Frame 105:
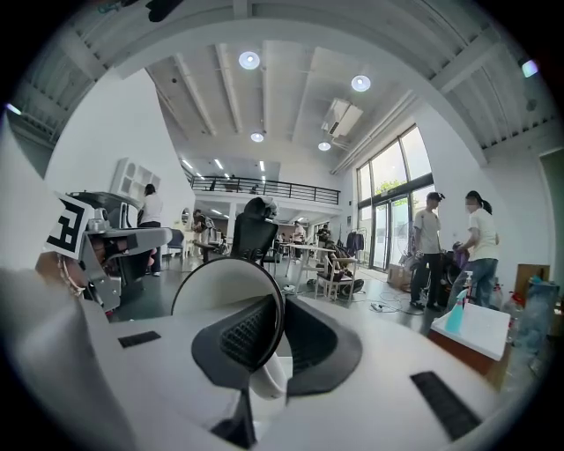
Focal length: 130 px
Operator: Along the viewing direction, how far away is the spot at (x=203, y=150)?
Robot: 5.64 m
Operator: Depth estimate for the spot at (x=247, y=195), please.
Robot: 5.90 m
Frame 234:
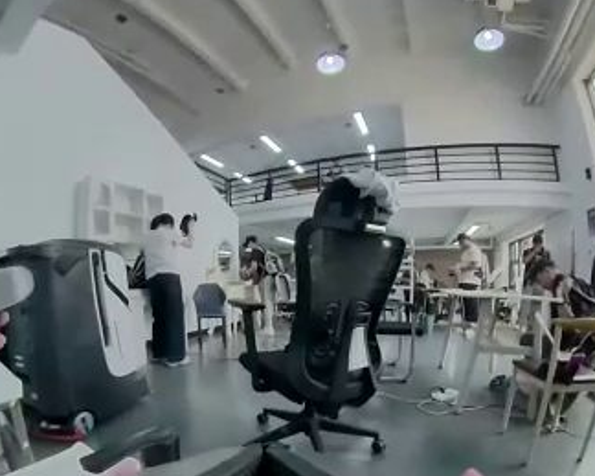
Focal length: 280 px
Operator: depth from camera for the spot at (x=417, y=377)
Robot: 2.09 m
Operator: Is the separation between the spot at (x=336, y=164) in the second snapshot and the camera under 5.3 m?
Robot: no
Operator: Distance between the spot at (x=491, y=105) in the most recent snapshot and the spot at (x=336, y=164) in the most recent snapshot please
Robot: 3.61 m
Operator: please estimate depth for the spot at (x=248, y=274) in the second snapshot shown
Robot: 4.44 m
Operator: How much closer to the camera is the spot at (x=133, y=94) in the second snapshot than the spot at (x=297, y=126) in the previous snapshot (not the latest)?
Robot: 1.91 m
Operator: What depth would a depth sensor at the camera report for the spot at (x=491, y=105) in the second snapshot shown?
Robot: 5.21 m
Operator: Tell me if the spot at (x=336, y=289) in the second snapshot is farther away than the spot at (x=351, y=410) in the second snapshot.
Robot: no
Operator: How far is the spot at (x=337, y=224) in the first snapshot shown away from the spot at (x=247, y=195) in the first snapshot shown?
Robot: 4.60 m
